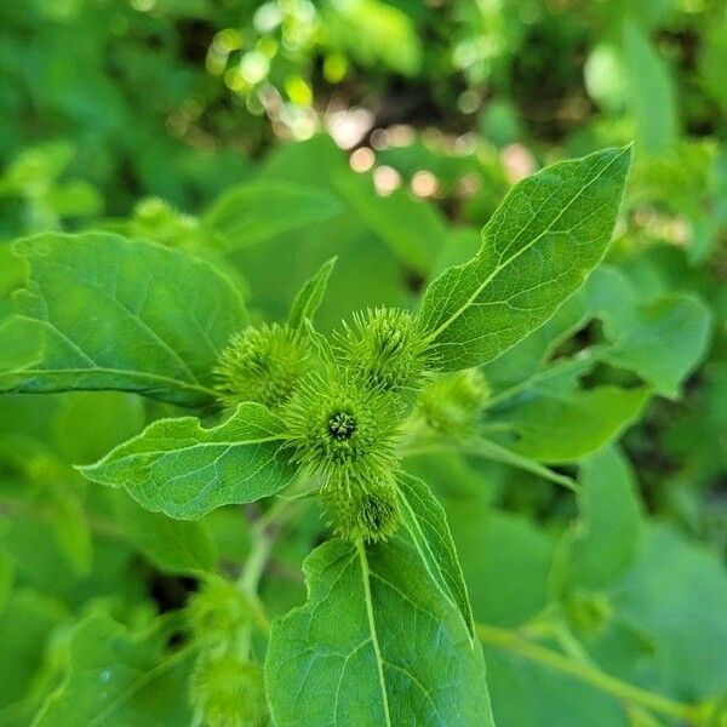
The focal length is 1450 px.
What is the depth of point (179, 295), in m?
0.276
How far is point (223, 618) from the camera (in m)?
0.300
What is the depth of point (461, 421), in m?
0.285
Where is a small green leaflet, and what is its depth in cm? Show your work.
Pixel: (375, 646)
Endpoints: (278, 619), (484, 680)
Size in pixels = sqrt((484 - 278)**2 + (680 - 619)**2) = 215 px
Actual size ~ 3.8 cm
Depth = focal length * actual size / size in pixels = 1450 * 3.8 / 215 = 25.6 cm
